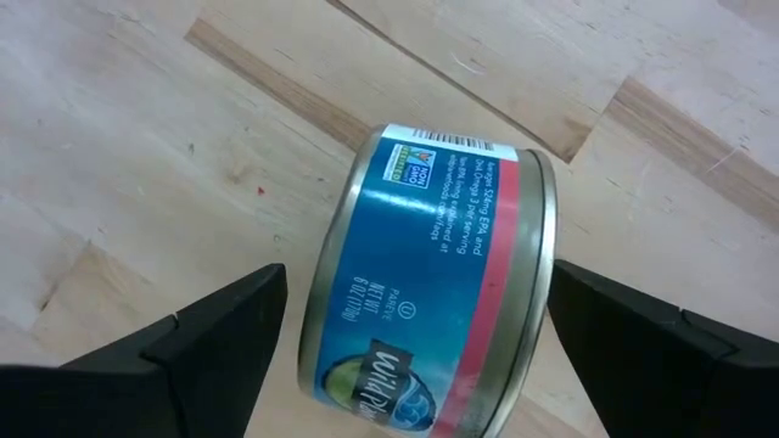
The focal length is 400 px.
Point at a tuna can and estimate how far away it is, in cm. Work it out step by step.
Pixel: (433, 274)
Edge pixels: (319, 261), (542, 308)
Size in pixels = √((542 − 319)² + (308 − 261)²) = 228 px
Actual size ≈ 4.5 cm
Depth = focal length × actual size / size in pixels = 400 × 4.5 / 228 = 7.9 cm
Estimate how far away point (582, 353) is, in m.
0.091
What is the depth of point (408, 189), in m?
0.084
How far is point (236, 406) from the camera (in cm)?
8.0
